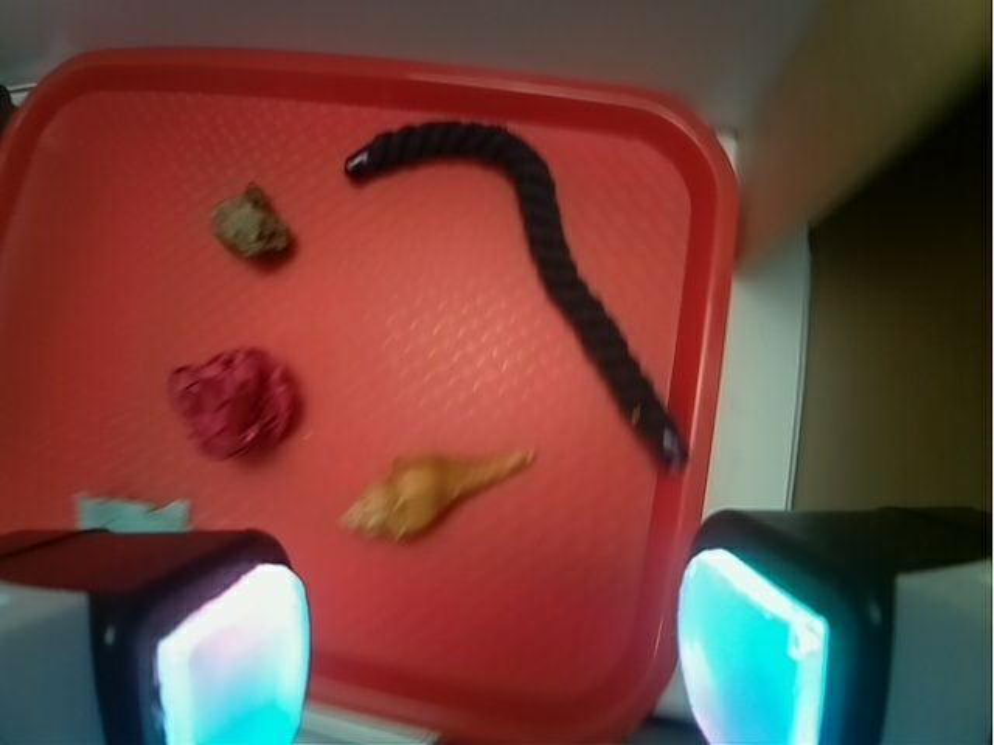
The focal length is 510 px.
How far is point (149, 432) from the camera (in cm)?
24.4
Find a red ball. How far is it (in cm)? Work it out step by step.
Location: (233, 401)
Endpoints: (183, 424), (297, 382)
Span in the image = √((297 − 183)² + (424 − 382)²) = 121 px
True span ≈ 5.0 cm
Distance from the camera = focal length × true span ÷ span in the image = 510 × 5.0 ÷ 121 = 21.1 cm
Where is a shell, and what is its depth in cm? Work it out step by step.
Location: (427, 492)
Endpoints: (417, 454), (450, 507)
Span in the image = √((450 − 417)² + (507 − 454)²) = 62 px
True span ≈ 2.7 cm
Distance from the camera = focal length × true span ÷ span in the image = 510 × 2.7 ÷ 62 = 22.2 cm
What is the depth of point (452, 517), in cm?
23.2
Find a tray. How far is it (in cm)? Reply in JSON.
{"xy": [465, 623], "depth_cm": 22.7}
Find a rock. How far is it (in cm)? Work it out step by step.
Location: (249, 224)
Endpoints: (228, 197), (268, 256)
Span in the image = √((268 − 228)² + (256 − 197)²) = 71 px
True span ≈ 3.1 cm
Distance from the camera = focal length × true span ÷ span in the image = 510 × 3.1 ÷ 71 = 22.3 cm
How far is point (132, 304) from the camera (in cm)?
25.3
